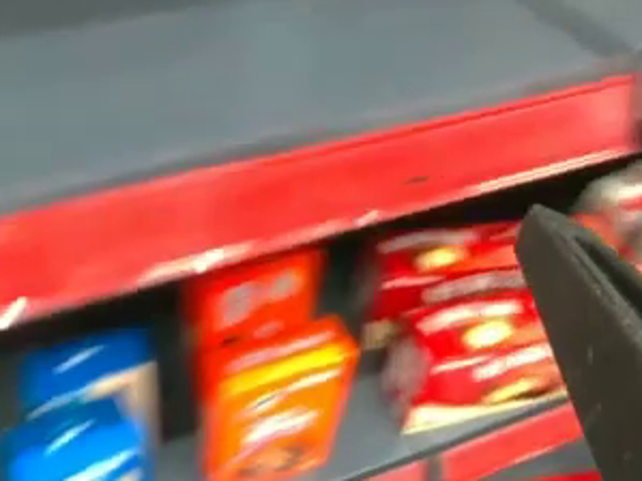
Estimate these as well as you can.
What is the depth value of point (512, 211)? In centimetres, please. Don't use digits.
Seventy-seven centimetres.

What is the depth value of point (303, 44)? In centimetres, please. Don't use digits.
Thirty-seven centimetres.

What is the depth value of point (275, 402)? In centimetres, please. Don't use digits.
Fifty-four centimetres.

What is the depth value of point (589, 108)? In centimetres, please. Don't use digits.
Thirty-nine centimetres.

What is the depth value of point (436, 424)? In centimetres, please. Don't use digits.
Seventy centimetres.

